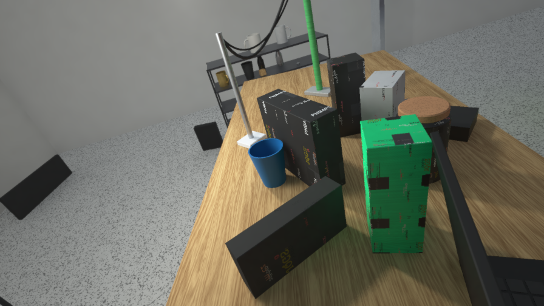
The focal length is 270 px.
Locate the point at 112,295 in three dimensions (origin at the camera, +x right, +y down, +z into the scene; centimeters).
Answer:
(-82.2, 73.1, 139.1)

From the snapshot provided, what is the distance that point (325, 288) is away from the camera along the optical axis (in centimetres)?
38.8

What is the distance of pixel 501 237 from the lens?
0.389m

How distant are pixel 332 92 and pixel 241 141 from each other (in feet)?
0.953

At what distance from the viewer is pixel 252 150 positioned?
0.599 meters

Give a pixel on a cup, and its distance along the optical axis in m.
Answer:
(270, 164), 0.558 m

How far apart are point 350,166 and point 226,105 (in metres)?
1.526

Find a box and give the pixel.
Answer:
[396,182]

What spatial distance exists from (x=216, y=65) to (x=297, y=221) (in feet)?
5.237

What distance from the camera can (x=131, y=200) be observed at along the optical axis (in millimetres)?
2083

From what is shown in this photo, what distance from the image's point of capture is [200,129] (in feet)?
7.773

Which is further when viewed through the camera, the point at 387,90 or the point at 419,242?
the point at 387,90

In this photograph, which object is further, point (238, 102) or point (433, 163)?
point (238, 102)

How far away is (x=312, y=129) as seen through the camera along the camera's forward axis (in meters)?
0.460

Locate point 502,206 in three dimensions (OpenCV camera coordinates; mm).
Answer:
(367, 85, 431)

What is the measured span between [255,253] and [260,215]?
0.177 m

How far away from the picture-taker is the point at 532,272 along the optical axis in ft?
1.089

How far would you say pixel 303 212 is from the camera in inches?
15.39

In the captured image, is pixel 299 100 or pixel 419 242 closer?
pixel 419 242
